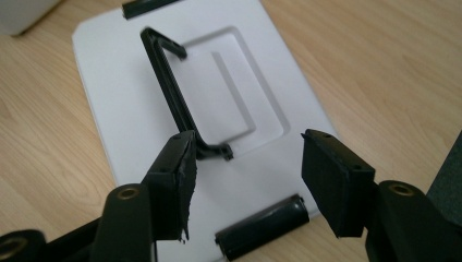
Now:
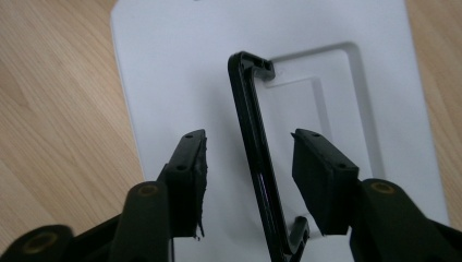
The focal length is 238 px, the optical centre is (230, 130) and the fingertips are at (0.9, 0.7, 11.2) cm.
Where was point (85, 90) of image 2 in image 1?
[56, 97]
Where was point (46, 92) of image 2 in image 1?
[25, 103]
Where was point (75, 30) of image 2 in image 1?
[49, 59]
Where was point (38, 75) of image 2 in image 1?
[20, 93]
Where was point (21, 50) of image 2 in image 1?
[7, 79]
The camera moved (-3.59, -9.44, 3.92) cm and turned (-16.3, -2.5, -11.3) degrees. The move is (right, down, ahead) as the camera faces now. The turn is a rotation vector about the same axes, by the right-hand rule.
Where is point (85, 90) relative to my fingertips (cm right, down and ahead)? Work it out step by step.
In image 1: (56, 97)
Lens distortion: small
Corrected for the turn = (56, 97) rotated by (16.3, 2.5, 11.3) degrees = (71, -11)
Disparity in y = -11 − 90 = -101 px
Pixels from centre = -11 − 130 = -141 px
Depth = (focal length × move down − pixels from centre × move ahead) ÷ disparity = (238 × (-9.44) − (-141) × 3.92) ÷ (-101) = (-2246.72 − (-552.72)) ÷ (-101) = -1694 ÷ (-101) = 16.8 cm
Right of the camera = (x − centre x) × depth ÷ focal length = (85 − 230) × 16.8 ÷ 238 = -10.2 cm
Down from the camera = (y − centre y) × depth ÷ focal length = (90 − 130) × 16.8 ÷ 238 = -2.8 cm
Offset = (right, down, depth) − fingertips = (-10.2, -2.8, 16.8) − (0.9, 0.7, 11.2) = (-11.1, -3.5, 5.6) cm
Between the fingers? no
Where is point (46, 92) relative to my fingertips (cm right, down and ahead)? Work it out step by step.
In image 1: (25, 103)
Lens distortion: small
Corrected for the turn = (25, 103) rotated by (16.3, 2.5, 11.3) degrees = (40, -10)
Disparity in y = -10 − 92 = -102 px
Pixels from centre = -10 − 130 = -140 px
Depth = (focal length × move down − pixels from centre × move ahead) ÷ disparity = (238 × (-9.44) − (-140) × 3.92) ÷ (-102) = (-2246.72 − (-548.8)) ÷ (-102) = -1697.92 ÷ (-102) = 16.6 cm
Right of the camera ≈ -13.0 cm
Down from the camera ≈ -2.7 cm
Offset = (right, down, depth) − fingertips = (-13.0, -2.7, 16.6) − (0.9, 0.7, 11.2) = (-13.9, -3.4, 5.4) cm
Between the fingers? no
